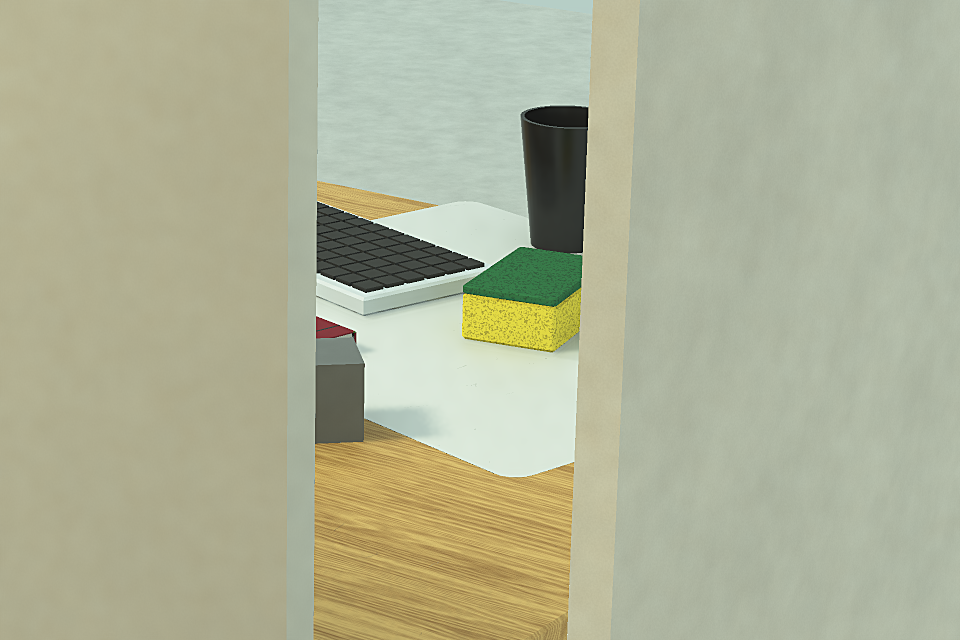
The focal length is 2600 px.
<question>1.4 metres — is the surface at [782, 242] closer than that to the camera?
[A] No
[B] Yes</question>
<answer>B</answer>
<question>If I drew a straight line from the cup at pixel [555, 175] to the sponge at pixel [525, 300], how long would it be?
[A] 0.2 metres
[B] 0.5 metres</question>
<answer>A</answer>
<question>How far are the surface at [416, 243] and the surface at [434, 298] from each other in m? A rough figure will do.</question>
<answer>0.1 metres</answer>
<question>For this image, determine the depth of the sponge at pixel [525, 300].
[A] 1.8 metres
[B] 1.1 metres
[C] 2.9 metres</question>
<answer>A</answer>
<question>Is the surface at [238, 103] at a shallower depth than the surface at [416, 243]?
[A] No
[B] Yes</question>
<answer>B</answer>
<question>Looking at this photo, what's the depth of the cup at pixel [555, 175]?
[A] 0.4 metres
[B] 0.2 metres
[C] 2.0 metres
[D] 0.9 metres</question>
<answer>C</answer>
